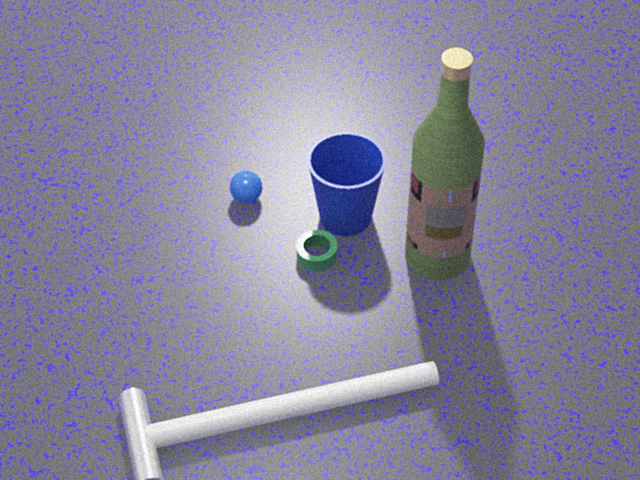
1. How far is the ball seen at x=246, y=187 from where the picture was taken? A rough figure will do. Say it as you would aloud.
Five feet
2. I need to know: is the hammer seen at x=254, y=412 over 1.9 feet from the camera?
Yes
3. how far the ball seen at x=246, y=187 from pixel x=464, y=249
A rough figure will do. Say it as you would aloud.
One foot
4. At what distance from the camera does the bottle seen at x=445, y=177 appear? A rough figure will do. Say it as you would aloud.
Four feet
